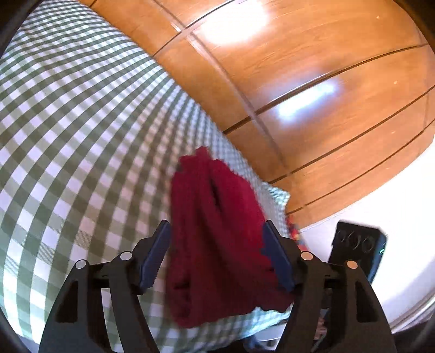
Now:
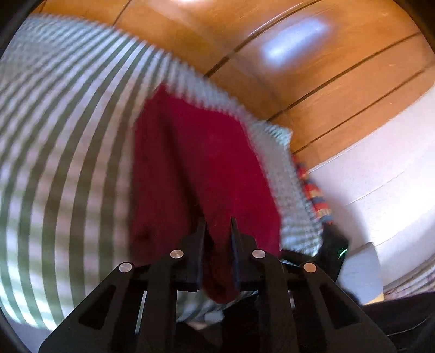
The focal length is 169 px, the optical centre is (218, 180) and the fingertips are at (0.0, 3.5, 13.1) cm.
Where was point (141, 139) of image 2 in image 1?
[182, 198]
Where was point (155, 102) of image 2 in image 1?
[201, 162]
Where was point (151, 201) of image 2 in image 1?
[189, 259]
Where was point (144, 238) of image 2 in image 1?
[183, 288]
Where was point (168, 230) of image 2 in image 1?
[204, 286]
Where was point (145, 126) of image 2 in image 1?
[187, 185]
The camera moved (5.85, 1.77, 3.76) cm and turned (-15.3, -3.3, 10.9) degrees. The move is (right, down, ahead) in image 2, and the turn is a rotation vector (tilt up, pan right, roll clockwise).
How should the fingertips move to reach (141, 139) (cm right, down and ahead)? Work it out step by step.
In image 1: (182, 198)
Lens distortion: too large to triangulate
Estimated depth ≈ 19.9 cm
Right of the camera ≈ -10.1 cm
Down from the camera ≈ -5.4 cm
From the fingertips = (right, down, depth) − fingertips = (-10.1, -5.4, 19.9) − (0.0, 3.5, 13.1) = (-10.1, -8.9, 6.8) cm
Between the fingers? no
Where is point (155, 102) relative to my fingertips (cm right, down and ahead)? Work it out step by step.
In image 1: (201, 162)
Lens distortion: too large to triangulate
Estimated depth ≈ 23.2 cm
Right of the camera ≈ -9.9 cm
Down from the camera ≈ -12.4 cm
From the fingertips = (right, down, depth) − fingertips = (-9.9, -12.4, 23.2) − (0.0, 3.5, 13.1) = (-9.9, -15.9, 10.1) cm
Between the fingers? no
